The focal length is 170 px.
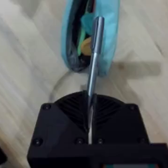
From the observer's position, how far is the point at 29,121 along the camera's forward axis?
1.234 feet

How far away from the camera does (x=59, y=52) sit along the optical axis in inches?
13.95

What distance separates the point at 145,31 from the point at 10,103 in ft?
1.05

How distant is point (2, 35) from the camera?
1.169 ft

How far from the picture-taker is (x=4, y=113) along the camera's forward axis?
376 millimetres

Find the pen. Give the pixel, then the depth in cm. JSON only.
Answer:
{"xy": [95, 61], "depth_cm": 18.5}

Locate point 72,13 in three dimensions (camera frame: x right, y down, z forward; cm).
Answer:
(-1.9, -12.1, 29.1)

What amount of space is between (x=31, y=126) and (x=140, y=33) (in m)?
0.30

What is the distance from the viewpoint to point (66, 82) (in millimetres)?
361

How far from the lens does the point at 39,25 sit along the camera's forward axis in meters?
0.35

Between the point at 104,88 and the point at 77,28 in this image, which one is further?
the point at 104,88

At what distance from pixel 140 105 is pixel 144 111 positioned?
17 millimetres

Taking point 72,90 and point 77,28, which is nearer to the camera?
point 77,28

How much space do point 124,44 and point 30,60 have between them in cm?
19.8

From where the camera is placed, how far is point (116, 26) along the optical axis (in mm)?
280

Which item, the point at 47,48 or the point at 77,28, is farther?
the point at 47,48

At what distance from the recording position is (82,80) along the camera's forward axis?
359 mm

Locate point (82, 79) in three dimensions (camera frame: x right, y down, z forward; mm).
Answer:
(-4, -9, 359)
